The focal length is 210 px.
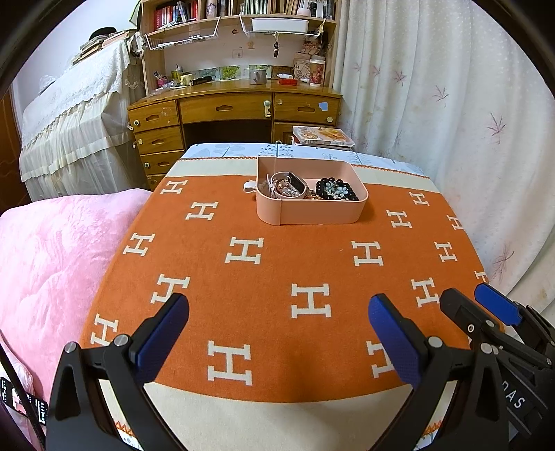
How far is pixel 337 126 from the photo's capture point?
3.331 ft

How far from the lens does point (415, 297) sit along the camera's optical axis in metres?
0.24

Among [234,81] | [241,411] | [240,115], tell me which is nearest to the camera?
[241,411]

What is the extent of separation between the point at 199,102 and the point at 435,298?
1.19 metres

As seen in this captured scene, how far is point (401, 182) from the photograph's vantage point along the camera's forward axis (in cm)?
43.5

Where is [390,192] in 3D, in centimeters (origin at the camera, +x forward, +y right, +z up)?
(39.9, 24.0, 9.0)

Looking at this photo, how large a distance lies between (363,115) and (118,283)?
1016 millimetres

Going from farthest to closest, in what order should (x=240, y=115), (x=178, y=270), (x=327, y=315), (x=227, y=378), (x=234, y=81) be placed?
(x=234, y=81) → (x=240, y=115) → (x=178, y=270) → (x=327, y=315) → (x=227, y=378)

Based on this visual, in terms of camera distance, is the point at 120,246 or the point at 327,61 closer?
the point at 120,246

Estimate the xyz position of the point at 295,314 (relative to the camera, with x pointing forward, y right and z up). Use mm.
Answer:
(229, 21, -90)

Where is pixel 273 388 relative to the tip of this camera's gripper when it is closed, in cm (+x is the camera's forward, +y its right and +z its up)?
(4.2, -0.3, -11.7)

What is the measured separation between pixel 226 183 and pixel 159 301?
0.25 metres

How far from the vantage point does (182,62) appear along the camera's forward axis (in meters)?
1.05

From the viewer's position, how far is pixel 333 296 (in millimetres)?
245

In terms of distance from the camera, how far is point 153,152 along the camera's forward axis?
3.508 ft

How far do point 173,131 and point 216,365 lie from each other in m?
1.19

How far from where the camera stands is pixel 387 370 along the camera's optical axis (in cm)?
17.8

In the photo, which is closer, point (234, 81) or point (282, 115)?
point (282, 115)

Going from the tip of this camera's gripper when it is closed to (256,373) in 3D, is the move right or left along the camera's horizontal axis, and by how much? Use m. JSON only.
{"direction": "left", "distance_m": 0.019}

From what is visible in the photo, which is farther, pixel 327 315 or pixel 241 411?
pixel 327 315

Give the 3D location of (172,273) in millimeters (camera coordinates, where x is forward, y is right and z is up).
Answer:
(257, -138, -51)

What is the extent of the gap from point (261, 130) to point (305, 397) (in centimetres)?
142.6

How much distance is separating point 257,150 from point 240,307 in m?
0.39

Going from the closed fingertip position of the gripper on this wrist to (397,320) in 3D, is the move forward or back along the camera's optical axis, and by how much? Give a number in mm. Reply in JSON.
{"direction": "back", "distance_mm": 51}

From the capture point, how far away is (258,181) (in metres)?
0.33

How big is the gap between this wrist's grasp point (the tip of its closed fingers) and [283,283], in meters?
0.13

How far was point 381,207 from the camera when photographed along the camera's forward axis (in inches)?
14.33
